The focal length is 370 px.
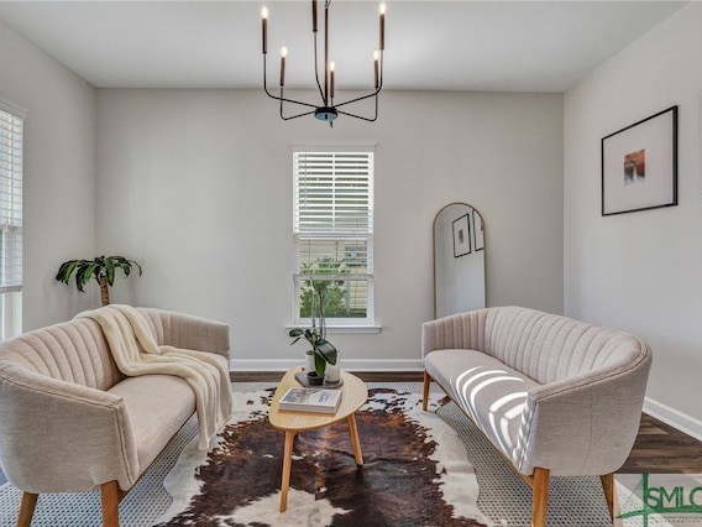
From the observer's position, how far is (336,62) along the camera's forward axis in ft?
10.1

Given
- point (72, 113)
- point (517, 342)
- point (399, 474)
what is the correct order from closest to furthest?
point (399, 474), point (517, 342), point (72, 113)

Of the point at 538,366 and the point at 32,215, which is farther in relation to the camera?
the point at 32,215

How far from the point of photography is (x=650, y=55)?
273cm

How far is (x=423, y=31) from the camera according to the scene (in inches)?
106

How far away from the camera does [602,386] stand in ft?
4.88

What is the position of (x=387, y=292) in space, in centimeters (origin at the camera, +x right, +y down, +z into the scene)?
(37, 29, 368)

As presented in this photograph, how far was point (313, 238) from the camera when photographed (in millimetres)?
3679

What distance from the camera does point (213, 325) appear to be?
8.55ft

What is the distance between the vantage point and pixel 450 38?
2.77 m

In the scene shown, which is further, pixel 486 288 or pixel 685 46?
pixel 486 288

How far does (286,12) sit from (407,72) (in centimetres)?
124

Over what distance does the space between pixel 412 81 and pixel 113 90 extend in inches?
115

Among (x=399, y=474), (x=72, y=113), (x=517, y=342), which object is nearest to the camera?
(x=399, y=474)

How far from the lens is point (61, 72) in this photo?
10.2 ft

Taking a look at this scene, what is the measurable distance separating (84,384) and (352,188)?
266 cm

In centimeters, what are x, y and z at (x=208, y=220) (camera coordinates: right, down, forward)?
(-141, -42, 359)

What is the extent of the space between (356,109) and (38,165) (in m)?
2.76

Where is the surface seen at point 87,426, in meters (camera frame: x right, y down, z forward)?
(-0.97, 0.60, 1.33)

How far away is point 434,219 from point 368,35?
173cm

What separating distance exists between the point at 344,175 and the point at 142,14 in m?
1.98

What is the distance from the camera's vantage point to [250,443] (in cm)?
221

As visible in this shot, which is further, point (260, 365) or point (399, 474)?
point (260, 365)
